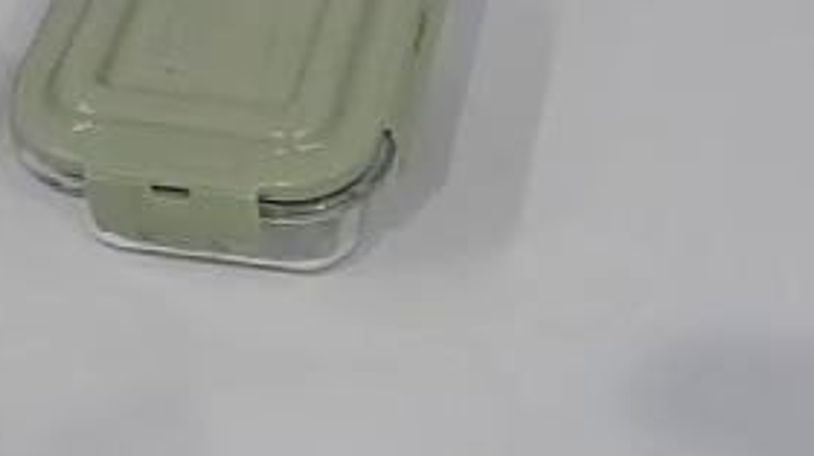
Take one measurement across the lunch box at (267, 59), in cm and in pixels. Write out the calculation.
True size ≈ 10.9 cm
Edge pixels: (44, 15), (429, 92)
Apparent size = √((429 - 44)² + (92 - 15)²) = 393 px
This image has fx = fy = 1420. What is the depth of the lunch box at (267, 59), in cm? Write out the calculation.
Depth = focal length × true size / apparent size = 1420 × 10.9 / 393 = 39.4 cm
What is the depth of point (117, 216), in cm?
39.1
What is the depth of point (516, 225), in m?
0.447
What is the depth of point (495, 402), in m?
0.408
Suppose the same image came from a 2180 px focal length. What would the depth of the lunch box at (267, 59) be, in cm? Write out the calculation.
Depth = focal length × true size / apparent size = 2180 × 10.9 / 393 = 60.5 cm
